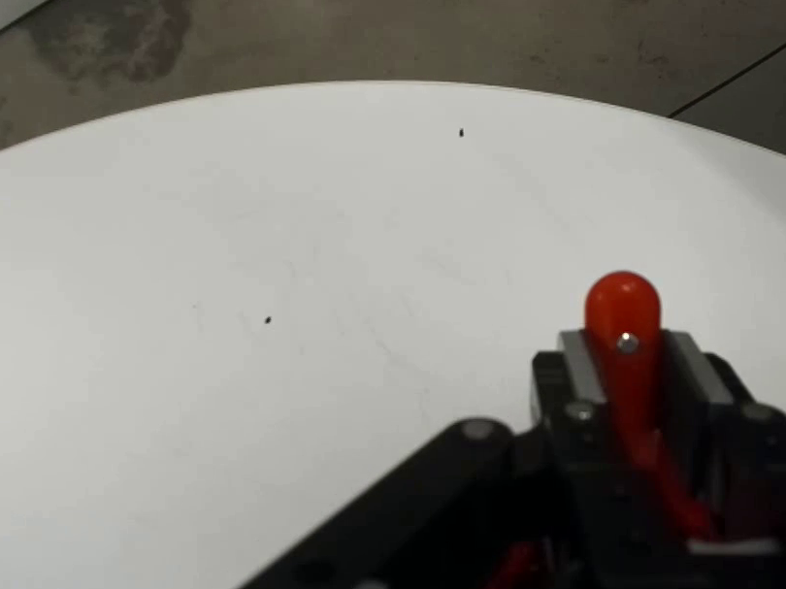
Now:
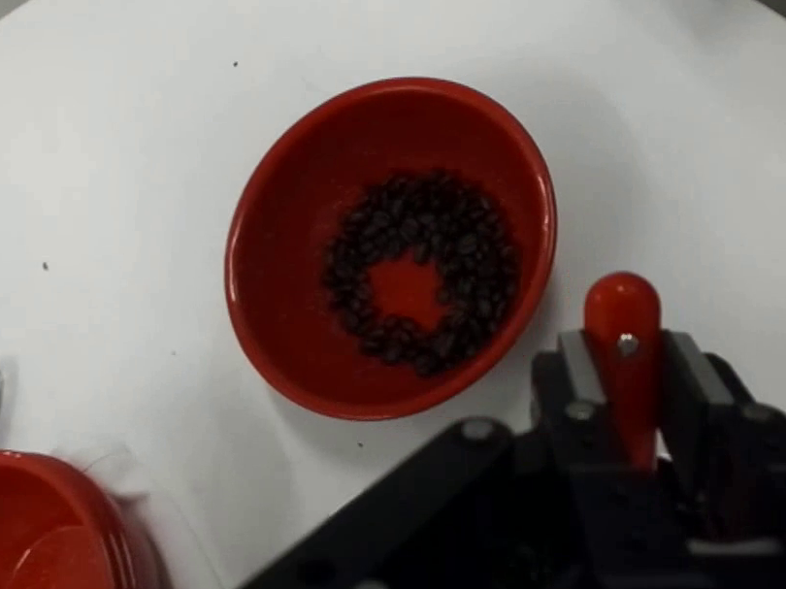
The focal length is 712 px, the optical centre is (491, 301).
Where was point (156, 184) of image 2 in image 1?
[150, 524]
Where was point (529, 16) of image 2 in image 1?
[718, 281]
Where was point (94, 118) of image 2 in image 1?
[27, 407]
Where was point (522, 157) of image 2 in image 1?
out of view
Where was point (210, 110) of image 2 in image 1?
[235, 400]
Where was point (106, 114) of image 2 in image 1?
[48, 399]
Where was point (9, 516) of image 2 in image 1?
out of view
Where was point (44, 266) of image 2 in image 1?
out of view
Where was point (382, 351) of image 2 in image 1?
out of view
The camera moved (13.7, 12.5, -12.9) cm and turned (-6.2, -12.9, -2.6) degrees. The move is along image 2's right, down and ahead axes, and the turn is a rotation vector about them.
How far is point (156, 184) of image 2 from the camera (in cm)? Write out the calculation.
Match in image 1: (150, 524)
Lens distortion: small
Corrected for the turn = (150, 524) rotated by (6.2, 12.9, 2.6) degrees = (330, 418)
Shift in y = 418 − 184 = 234 px
Pixels from centre = 418 − 301 = 117 px
Depth = (focal length × move down − pixels from centre × move ahead) ÷ shift = (712 × 12.5 − 117 × (-12.9)) ÷ 234 = (8900 − (-1509.3)) ÷ 234 = 10409.3 ÷ 234 = 44.5 cm
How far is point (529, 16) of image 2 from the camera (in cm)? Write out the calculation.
Match in image 1: (718, 281)
Lens distortion: small
Corrected for the turn = (718, 281) rotated by (6.2, 12.9, 2.6) degrees = (918, 212)
Shift in x = 918 − 529 = 389 px
Pixels from centre = 918 − 491 = 427 px
Depth = (focal length × move right − pixels from centre × move ahead) ÷ shift = (712 × 13.7 − 427 × (-12.9)) ÷ 389 = (9754.4 − (-5508.3)) ÷ 389 = 15262.7 ÷ 389 = 39.2 cm
